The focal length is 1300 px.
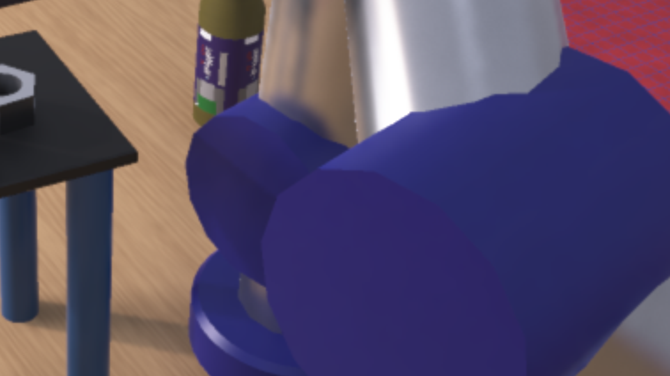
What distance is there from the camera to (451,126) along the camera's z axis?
398 mm

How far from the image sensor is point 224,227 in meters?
0.691

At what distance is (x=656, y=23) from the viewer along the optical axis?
8.152ft

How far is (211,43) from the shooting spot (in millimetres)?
903

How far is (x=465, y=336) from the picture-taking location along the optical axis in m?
0.379

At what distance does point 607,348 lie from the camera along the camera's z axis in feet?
1.390

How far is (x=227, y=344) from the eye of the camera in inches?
28.25

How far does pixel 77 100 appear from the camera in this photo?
24.63 inches

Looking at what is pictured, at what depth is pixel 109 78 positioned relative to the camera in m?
0.987
